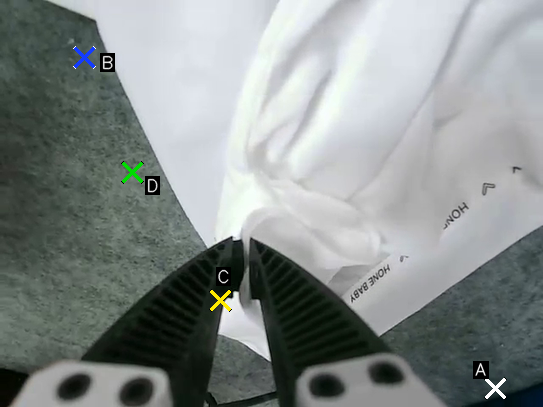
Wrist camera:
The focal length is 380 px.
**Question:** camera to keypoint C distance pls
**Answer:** Keypoint C sits about 4.4 in away.

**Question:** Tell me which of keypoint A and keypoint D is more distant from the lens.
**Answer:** That's keypoint A.

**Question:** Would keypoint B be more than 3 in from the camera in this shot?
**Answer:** yes

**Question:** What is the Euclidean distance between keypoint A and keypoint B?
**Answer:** approx 11.5 in

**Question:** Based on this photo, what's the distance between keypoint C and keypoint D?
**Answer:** Best guess: 3.5 in.

